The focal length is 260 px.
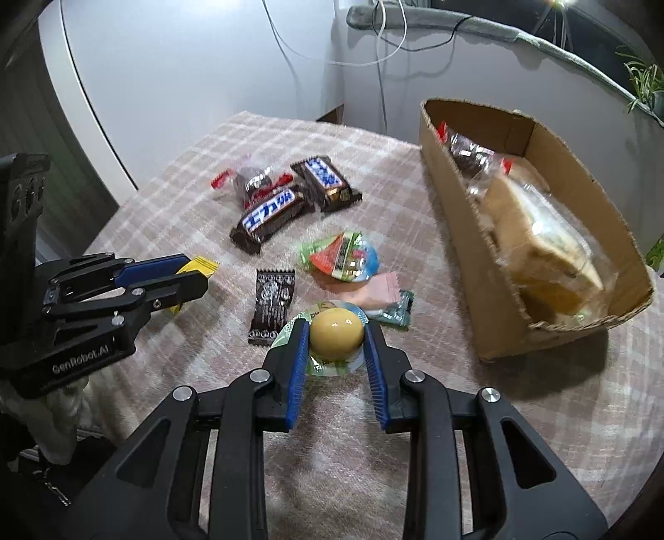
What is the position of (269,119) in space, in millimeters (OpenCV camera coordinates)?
(-101, -226, 351)

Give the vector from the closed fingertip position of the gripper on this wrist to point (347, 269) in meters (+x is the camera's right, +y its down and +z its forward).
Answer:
(0.007, -0.032, 0.032)

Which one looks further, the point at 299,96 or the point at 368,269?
the point at 299,96

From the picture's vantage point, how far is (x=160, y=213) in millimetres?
247

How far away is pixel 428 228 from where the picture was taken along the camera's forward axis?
0.198m

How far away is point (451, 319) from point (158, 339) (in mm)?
213

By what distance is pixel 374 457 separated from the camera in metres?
0.108

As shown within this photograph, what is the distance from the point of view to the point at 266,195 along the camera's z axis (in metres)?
0.215

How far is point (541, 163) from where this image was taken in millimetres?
216

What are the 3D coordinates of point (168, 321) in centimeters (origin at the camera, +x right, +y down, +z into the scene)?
(-12.9, 4.6, 16.6)

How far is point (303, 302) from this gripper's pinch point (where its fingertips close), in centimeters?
4.7

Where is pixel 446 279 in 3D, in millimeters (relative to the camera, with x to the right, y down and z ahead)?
(81, 12, 170)

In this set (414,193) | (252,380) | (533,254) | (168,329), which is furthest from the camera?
(414,193)

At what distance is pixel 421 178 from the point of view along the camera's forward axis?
0.235 metres

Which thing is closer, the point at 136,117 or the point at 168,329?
the point at 168,329

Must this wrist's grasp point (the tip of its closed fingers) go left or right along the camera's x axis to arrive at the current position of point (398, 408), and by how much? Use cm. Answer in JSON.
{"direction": "right", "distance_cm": 1.8}

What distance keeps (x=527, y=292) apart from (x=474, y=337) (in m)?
0.050

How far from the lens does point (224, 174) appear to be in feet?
0.776

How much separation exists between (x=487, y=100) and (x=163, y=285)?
26.73 inches

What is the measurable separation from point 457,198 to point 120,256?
1.089 feet

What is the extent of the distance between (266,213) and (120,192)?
0.950 ft

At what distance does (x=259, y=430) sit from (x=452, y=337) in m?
0.129

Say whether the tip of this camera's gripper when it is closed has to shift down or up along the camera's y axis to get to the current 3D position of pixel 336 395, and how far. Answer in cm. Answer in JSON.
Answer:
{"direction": "down", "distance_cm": 3.9}

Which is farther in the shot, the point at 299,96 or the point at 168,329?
the point at 299,96

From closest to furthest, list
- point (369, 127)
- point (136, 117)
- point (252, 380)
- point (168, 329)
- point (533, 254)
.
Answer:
point (252, 380) → point (533, 254) → point (168, 329) → point (136, 117) → point (369, 127)

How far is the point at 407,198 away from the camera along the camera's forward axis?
0.220 metres

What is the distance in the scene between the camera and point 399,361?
3.44 inches
